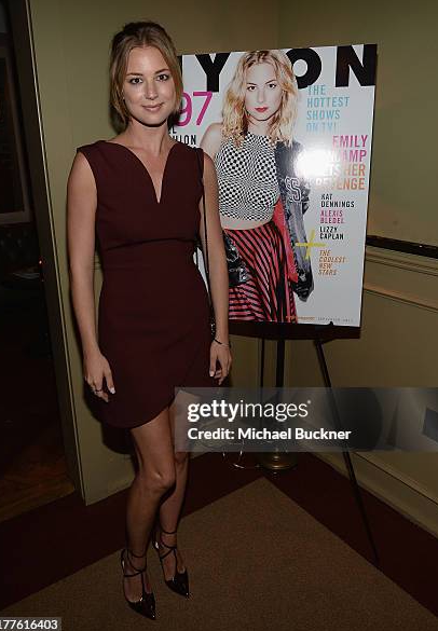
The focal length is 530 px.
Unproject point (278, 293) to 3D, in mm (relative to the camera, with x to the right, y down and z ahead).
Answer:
(246, -89, 2186)

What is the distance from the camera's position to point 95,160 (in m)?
1.56

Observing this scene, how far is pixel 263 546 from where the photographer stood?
224 centimetres

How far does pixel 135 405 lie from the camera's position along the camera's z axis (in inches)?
67.5

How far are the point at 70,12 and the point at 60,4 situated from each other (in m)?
0.04

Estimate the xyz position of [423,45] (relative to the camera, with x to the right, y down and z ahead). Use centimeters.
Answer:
(74, -98, 193)

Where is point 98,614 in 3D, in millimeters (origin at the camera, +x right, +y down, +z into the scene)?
(-434, 1078, 1930)

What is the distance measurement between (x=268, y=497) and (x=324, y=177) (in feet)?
4.88

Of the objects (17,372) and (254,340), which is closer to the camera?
(254,340)

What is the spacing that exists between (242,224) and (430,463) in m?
1.29

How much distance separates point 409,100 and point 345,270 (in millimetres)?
681

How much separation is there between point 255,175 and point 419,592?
169 cm

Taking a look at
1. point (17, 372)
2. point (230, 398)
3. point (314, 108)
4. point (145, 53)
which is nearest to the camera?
point (145, 53)

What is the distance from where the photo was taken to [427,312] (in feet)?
7.02

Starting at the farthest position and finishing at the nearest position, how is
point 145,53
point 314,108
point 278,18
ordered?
point 278,18
point 314,108
point 145,53

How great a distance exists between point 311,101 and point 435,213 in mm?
630

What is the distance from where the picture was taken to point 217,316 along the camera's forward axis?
194 centimetres

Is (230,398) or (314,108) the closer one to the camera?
(314,108)

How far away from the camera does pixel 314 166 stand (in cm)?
201

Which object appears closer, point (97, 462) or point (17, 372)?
point (97, 462)

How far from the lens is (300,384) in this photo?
2.88 meters

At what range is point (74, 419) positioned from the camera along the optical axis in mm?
2397

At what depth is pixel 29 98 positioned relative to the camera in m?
1.99
